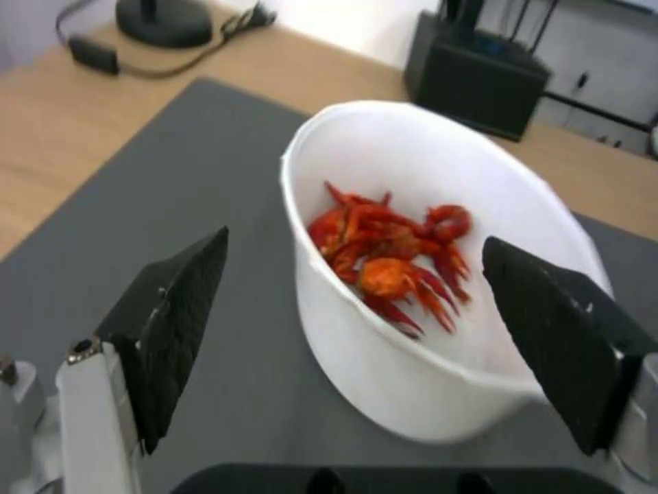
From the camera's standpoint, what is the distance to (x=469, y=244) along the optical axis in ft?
1.063

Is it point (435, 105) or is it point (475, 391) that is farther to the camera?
point (435, 105)

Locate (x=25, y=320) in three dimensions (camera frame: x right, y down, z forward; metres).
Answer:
(-0.206, 0.036, 0.223)

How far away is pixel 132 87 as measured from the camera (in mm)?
428

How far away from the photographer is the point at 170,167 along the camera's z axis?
0.350 meters

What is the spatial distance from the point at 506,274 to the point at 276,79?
49.9 cm

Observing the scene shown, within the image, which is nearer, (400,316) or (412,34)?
(400,316)

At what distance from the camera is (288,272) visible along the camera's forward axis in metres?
0.302

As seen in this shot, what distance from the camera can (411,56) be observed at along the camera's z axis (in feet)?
2.034

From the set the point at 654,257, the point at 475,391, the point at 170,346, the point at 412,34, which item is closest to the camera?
the point at 170,346

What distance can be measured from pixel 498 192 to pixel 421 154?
79 millimetres

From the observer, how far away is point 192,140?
0.386 metres

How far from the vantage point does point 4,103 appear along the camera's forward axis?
35.1 cm

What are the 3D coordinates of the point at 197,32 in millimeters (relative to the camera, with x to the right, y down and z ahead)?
(-215, -267, 542)

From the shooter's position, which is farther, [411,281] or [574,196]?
[574,196]

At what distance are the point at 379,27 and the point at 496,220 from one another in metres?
0.485

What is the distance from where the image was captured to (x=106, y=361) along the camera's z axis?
2.92 inches

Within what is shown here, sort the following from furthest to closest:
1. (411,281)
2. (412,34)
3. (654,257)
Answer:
(412,34) → (654,257) → (411,281)

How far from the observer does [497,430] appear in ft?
0.830

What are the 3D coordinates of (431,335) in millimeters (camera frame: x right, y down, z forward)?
(89, 56, 285)

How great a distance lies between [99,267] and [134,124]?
175 millimetres

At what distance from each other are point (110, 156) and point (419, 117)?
1.046 ft

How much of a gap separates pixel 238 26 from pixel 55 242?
46.9 centimetres
